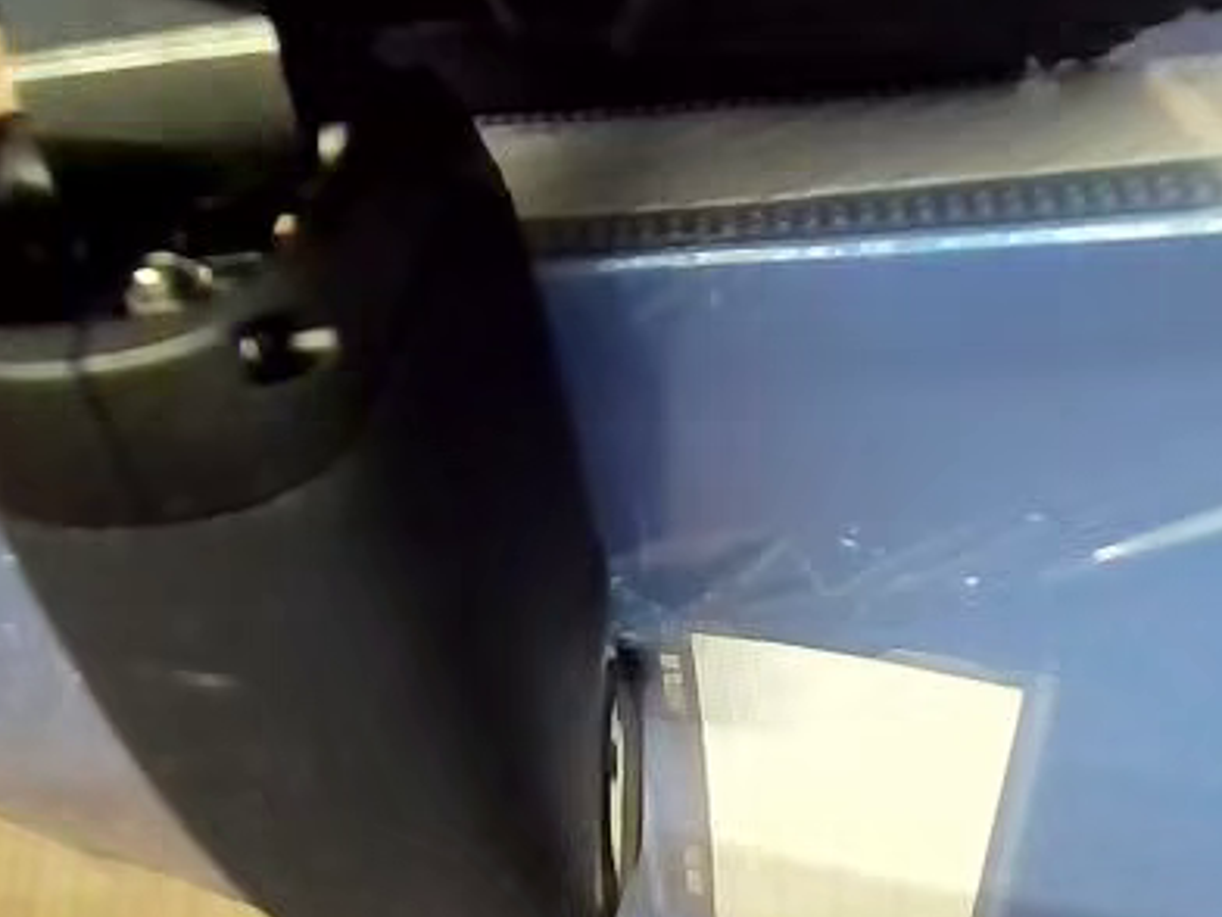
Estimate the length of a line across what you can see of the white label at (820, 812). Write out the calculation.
Physical size ≈ 3.4 cm
Edges: (707, 790), (988, 846)
Apparent size = √((988 - 707)² + (846 - 790)²) = 287 px
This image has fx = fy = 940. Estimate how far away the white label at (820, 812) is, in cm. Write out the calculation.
Depth = focal length × physical size / apparent size = 940 × 3.4 / 287 = 11.1 cm
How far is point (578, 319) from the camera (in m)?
0.068
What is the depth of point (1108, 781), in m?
0.101
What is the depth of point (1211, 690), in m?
0.087
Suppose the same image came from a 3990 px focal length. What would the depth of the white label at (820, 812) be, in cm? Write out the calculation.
Depth = focal length × physical size / apparent size = 3990 × 3.4 / 287 = 47.3 cm
